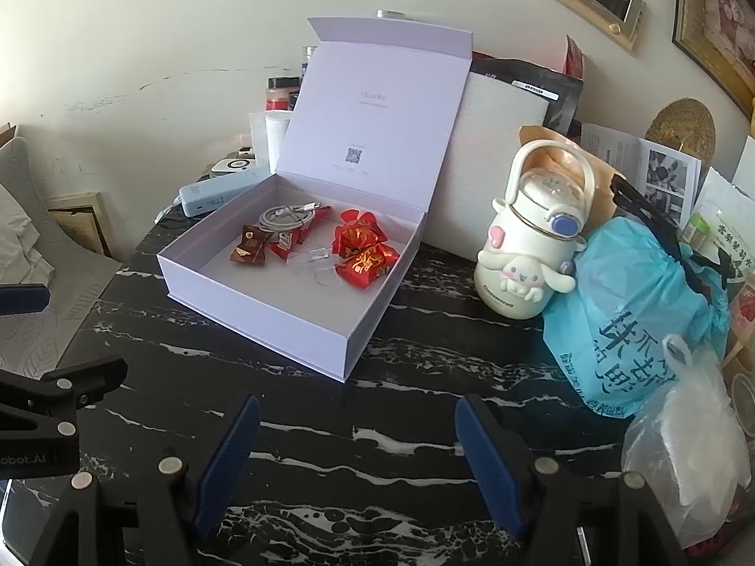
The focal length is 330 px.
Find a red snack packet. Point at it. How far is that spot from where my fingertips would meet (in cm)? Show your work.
Where the fingertips would meet: at (359, 400), depth ≈ 12.9 cm
Red snack packet: at (372, 262), depth ≈ 36.1 cm
Forward = object depth - fingertip depth = 36.1 - 12.9 = 23.2 cm
Right of the fingertips ≈ 1.6 cm
Down from the fingertips ≈ -8.6 cm
Total distance = √(forward² + right² + down²) = √(23.2² + 1.6² + (-8.6)²) = 24.8 cm
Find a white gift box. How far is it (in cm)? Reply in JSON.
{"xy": [372, 123], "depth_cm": 38.3}
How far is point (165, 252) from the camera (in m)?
0.307
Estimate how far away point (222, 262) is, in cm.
37.9
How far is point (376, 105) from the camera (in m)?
0.377
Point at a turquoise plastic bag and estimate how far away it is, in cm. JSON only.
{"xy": [630, 296], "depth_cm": 20.6}
